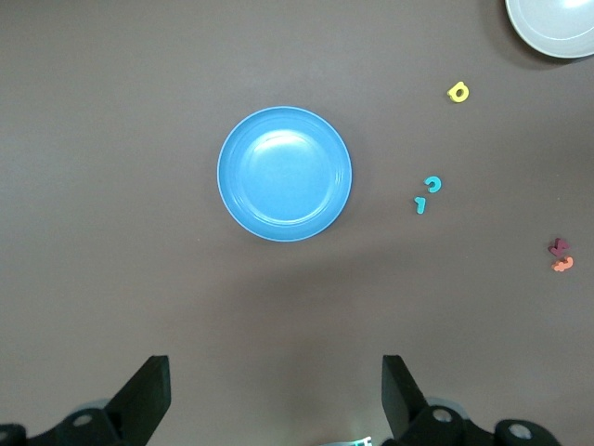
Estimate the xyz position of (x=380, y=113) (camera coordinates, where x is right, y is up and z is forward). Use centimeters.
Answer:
(11.9, 16.7, 52.9)

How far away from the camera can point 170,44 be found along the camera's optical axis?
0.511 m

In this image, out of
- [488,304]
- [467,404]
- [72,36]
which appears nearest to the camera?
[72,36]

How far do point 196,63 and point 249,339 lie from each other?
1.454ft

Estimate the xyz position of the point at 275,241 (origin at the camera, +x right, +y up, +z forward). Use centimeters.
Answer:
(-3.8, -2.1, 55.1)

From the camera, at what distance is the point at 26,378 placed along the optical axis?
0.637 m

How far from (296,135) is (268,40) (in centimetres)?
13.7

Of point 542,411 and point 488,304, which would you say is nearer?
point 488,304

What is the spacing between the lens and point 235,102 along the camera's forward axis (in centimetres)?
52.8

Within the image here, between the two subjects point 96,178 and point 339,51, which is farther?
point 96,178

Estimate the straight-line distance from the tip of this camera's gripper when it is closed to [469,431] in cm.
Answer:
8.6

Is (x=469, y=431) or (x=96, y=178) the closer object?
(x=469, y=431)

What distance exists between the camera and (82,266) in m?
0.588

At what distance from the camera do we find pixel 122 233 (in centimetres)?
57.5

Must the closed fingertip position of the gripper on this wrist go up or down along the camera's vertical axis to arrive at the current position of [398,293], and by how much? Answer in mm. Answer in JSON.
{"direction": "down", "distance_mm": 46}

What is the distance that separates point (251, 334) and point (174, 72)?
42.8 centimetres

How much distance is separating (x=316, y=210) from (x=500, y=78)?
1.075 feet

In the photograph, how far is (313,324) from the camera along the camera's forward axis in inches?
23.85

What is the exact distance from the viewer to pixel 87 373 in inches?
24.95

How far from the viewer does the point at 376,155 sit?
543 millimetres

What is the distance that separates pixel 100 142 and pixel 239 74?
0.236 m

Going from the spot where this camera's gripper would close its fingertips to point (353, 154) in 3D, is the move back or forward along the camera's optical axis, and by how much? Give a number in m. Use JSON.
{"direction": "forward", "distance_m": 0.378}

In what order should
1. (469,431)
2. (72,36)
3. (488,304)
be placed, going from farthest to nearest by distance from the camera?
1. (488,304)
2. (72,36)
3. (469,431)

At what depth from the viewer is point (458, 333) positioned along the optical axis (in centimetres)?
60.6

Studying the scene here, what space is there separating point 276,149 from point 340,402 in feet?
1.491

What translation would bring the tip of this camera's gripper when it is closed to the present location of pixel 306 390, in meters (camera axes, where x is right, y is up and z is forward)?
(0.022, -0.227, 0.470)

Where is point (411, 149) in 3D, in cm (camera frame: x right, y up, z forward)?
(16.8, 11.7, 54.0)
